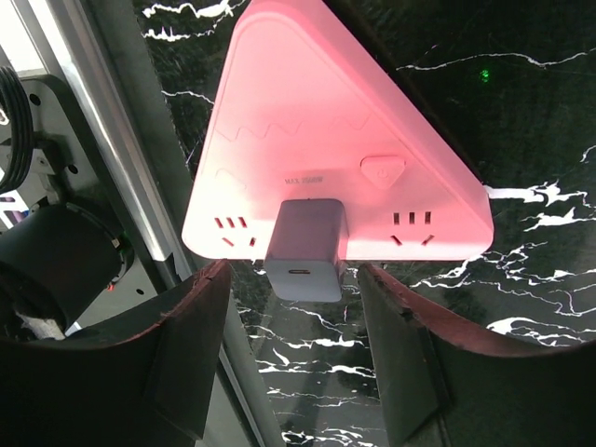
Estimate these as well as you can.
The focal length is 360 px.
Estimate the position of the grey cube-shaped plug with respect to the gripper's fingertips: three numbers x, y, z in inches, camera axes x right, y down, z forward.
(0.2, -0.6, -0.4)
